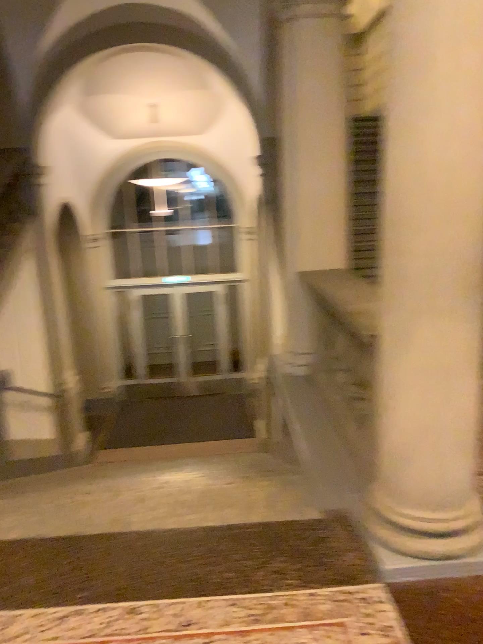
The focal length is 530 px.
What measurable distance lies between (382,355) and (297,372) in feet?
7.53

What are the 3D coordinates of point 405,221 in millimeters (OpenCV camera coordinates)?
(587, -333, 1902)

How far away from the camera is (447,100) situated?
1.80m

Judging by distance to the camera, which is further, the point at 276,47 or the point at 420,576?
the point at 276,47

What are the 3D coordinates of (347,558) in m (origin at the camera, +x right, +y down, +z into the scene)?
(0.44, 1.00, 2.19)

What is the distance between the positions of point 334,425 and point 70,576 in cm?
161

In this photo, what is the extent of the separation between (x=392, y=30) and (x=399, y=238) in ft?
2.30

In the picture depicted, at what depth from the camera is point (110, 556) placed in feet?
7.46

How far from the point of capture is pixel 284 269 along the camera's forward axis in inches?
175

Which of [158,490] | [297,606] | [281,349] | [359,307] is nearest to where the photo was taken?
[297,606]

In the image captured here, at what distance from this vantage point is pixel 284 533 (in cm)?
238

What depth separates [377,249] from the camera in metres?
1.98

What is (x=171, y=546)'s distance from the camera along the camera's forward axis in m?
2.32

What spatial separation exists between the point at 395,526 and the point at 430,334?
2.66 ft

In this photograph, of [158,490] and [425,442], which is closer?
[425,442]

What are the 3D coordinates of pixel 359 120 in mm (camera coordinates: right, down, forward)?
(447, -727, 1999)

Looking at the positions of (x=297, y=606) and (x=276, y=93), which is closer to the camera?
(x=297, y=606)

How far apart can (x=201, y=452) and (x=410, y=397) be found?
9.35 ft

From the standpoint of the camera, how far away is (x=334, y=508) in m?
2.50

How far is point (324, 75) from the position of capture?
4.06 m

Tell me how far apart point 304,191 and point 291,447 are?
2030mm

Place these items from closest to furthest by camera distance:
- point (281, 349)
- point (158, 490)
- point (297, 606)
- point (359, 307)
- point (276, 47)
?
point (297, 606)
point (359, 307)
point (158, 490)
point (276, 47)
point (281, 349)

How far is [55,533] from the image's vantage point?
2438mm
